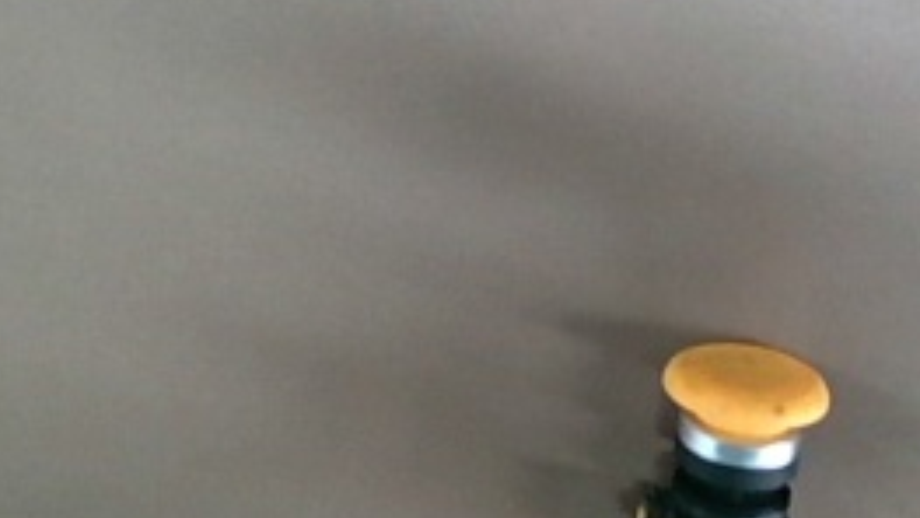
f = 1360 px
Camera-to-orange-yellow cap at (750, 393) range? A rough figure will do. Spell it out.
Thirty-one centimetres.
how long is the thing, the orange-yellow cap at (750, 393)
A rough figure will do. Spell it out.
Four centimetres.
